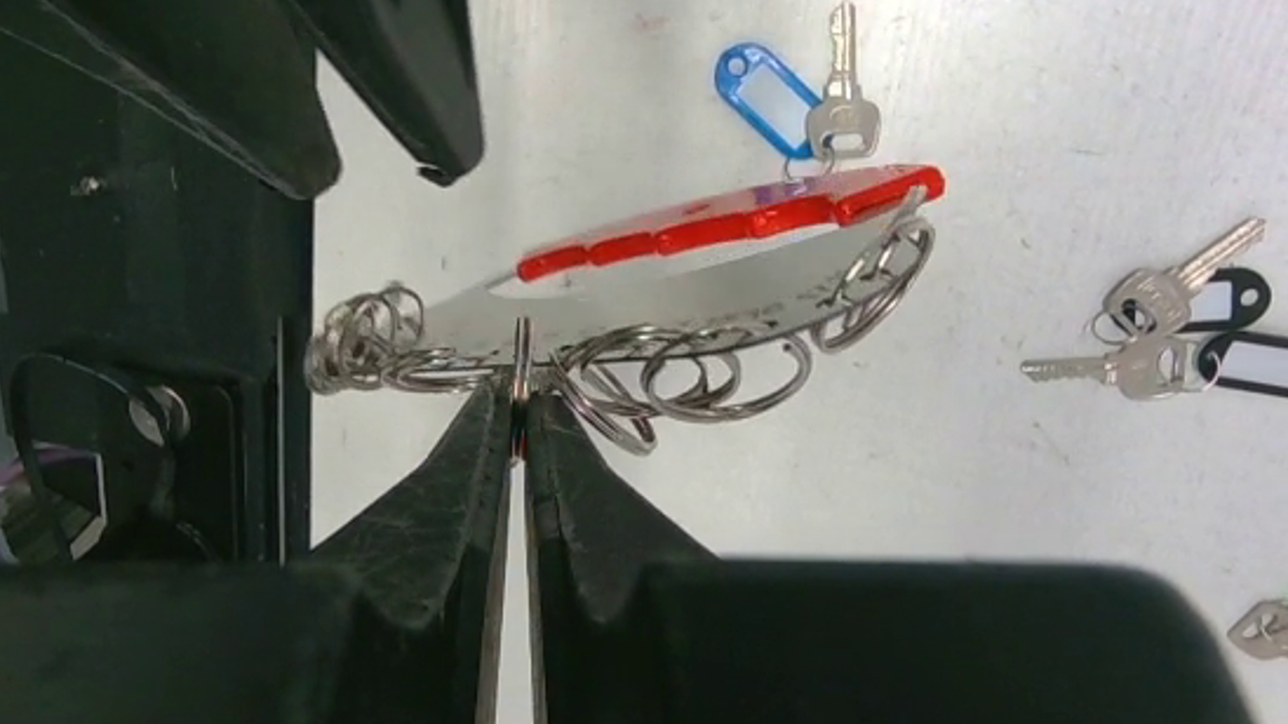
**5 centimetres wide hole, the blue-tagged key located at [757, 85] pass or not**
yes

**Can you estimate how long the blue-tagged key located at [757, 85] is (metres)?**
0.040

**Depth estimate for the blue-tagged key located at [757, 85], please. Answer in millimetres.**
324

